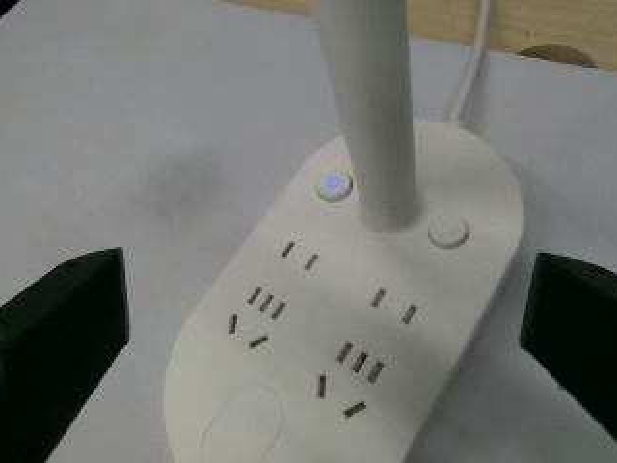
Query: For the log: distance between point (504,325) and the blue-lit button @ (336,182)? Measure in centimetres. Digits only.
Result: 9
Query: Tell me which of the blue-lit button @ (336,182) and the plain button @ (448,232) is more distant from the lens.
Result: blue-lit button
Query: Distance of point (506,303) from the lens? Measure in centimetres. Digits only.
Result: 17
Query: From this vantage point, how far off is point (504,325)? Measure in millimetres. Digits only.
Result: 170
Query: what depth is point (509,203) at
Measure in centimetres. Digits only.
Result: 16
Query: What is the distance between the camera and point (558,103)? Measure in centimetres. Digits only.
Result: 22
